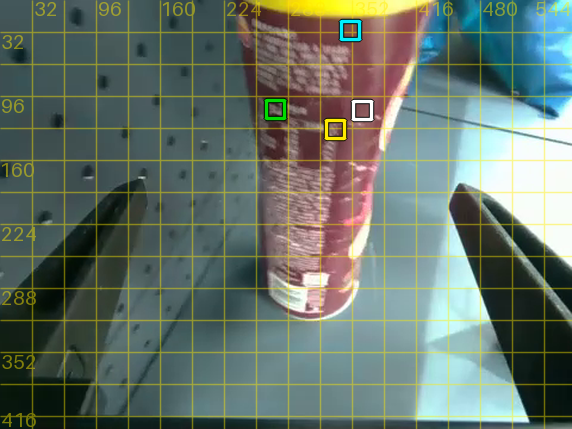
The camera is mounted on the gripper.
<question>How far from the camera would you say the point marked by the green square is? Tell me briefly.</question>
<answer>Roughly 0.130 m from the viewpoint.</answer>
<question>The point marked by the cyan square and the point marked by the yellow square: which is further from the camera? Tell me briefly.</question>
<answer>The point marked by the yellow square is the farther one.</answer>
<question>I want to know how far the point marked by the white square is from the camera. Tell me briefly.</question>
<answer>It's about 0.127 m away.</answer>
